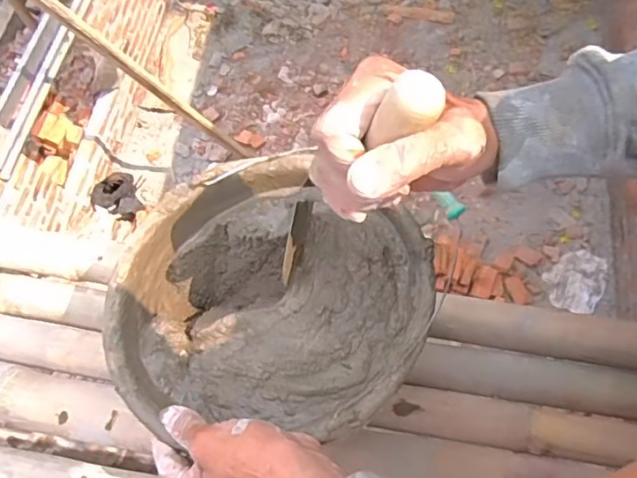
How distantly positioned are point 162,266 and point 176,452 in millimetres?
183

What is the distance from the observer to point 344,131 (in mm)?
303

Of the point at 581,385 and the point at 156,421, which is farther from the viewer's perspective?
the point at 581,385

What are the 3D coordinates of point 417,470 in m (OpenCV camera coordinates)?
(0.107, 0.249, 0.592)

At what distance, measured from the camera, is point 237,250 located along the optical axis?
0.560 m

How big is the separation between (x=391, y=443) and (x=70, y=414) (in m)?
0.358

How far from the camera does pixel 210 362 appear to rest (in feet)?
1.631

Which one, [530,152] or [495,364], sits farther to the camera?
[495,364]

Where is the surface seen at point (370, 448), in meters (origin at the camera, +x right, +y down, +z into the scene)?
(0.056, 0.228, 0.600)

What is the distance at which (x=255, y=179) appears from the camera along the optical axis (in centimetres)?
52.4

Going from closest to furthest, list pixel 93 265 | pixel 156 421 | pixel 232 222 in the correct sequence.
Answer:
pixel 156 421 < pixel 232 222 < pixel 93 265

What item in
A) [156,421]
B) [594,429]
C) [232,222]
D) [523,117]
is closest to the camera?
[523,117]

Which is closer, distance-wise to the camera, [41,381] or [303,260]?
[303,260]

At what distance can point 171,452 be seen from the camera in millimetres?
430

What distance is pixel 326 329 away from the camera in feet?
1.539

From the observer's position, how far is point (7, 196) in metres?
2.592

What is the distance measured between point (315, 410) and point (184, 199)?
22.1cm

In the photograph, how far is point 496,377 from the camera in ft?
2.129

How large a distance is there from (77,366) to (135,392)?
26.1 cm

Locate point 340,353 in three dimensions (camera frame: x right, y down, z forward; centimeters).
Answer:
(1.8, 9.7, 47.0)

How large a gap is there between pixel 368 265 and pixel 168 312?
21.4cm

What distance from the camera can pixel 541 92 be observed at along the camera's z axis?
32.8 cm

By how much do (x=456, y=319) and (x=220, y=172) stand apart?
33.5 centimetres
